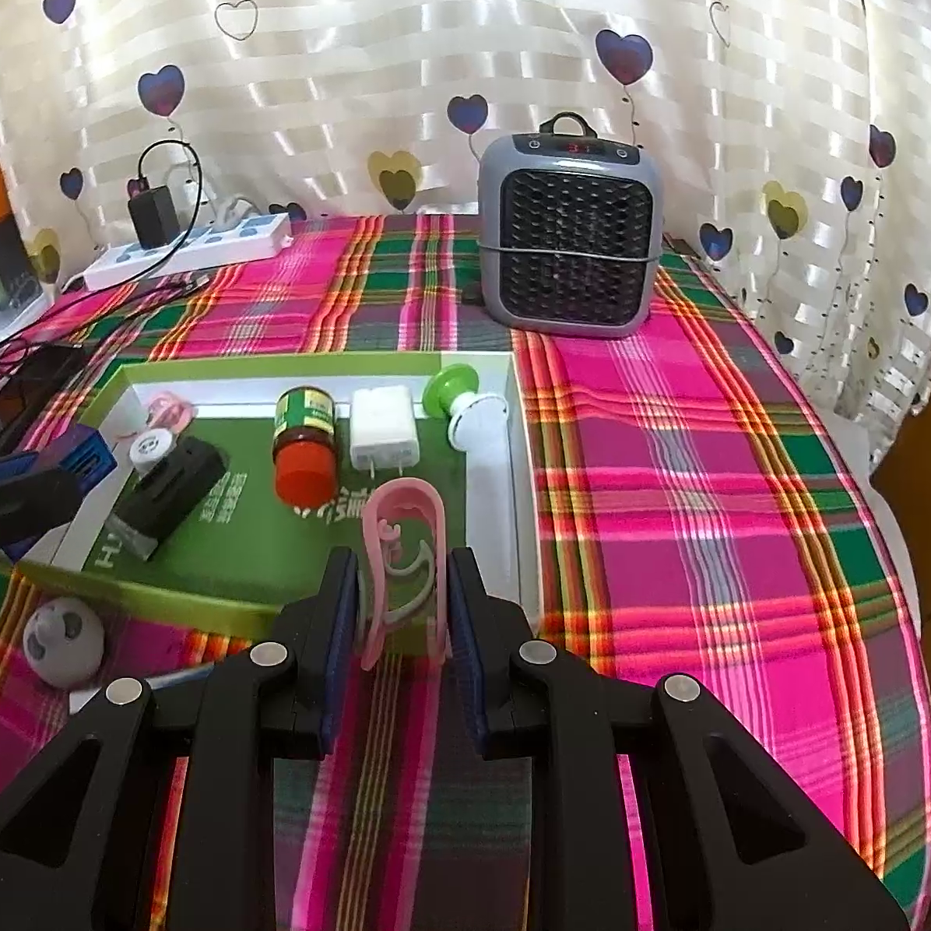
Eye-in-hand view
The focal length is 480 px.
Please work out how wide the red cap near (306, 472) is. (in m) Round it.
~0.03 m
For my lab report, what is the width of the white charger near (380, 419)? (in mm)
~31 mm
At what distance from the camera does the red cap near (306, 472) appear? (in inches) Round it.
~8 in
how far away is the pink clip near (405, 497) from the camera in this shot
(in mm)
~126 mm
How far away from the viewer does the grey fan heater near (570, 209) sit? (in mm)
~243 mm
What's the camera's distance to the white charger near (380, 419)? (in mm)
~230 mm
